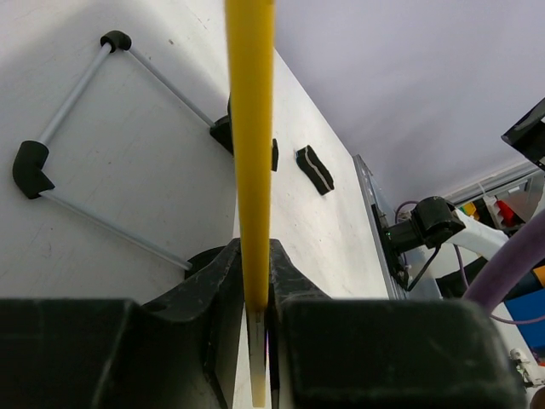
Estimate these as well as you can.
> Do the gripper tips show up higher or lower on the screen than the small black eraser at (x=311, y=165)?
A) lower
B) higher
A
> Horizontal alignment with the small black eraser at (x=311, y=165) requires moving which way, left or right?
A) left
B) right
B
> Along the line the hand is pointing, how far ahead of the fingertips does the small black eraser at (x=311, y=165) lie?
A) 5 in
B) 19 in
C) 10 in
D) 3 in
C
